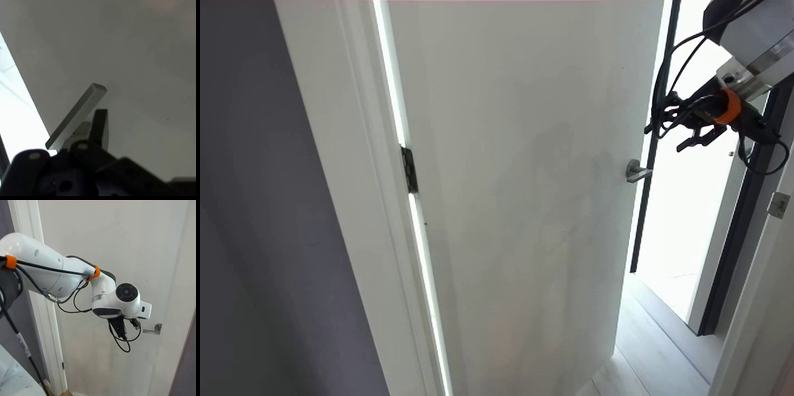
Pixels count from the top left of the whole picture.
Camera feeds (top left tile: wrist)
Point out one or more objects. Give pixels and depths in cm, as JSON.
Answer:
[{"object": "lever", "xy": [80, 112], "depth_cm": 31.9}]

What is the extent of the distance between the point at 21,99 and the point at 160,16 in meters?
1.61

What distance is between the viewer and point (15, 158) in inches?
4.40

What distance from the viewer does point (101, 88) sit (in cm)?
32.6

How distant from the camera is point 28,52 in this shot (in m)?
0.51

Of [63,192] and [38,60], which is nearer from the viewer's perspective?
[63,192]

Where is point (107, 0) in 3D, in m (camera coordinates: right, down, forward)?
(0.012, -0.128, 0.348)

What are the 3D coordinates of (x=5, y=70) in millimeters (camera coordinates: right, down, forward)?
(-518, -159, 1597)

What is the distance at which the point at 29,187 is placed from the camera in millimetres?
95

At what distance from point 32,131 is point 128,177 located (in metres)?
1.91

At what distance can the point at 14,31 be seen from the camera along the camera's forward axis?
1.805ft

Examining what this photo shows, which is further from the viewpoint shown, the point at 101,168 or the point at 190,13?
the point at 190,13

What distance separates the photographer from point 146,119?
0.33 metres

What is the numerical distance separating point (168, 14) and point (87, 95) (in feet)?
0.43

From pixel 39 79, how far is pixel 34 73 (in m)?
0.02

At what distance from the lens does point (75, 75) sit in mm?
414

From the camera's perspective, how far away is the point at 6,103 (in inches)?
67.76

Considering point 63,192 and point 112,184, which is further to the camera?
point 63,192
